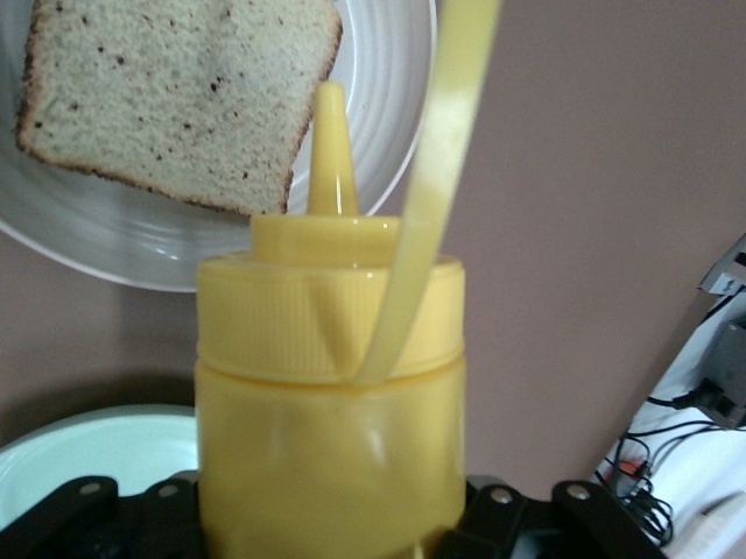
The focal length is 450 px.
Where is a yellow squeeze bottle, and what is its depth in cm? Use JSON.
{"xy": [324, 466], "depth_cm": 7.7}
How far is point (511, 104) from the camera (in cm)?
25.5
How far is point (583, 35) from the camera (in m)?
0.249
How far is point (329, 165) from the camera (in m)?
0.100
